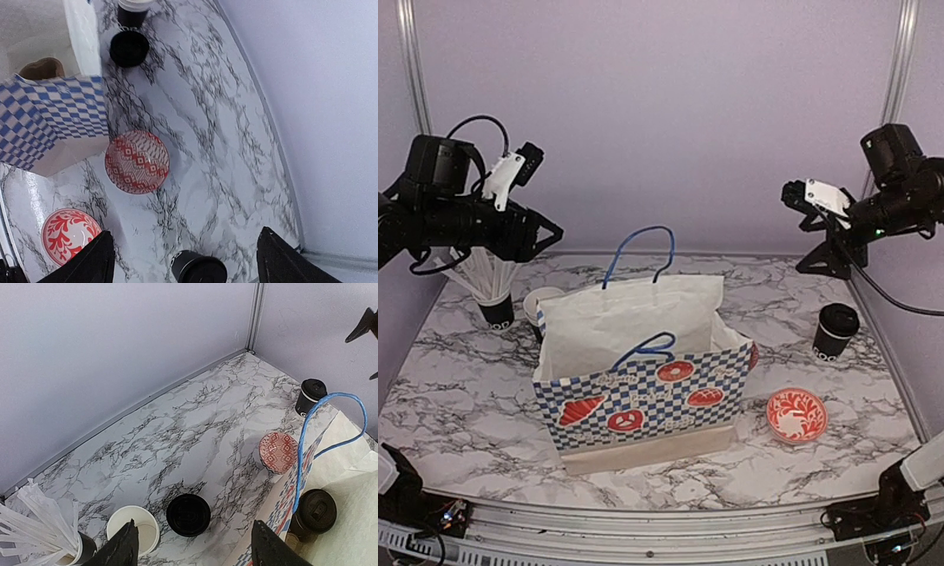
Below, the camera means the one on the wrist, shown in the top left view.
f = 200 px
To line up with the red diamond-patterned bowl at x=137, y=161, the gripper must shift left.
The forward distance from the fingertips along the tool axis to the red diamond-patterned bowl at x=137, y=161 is 28.1 centimeters.
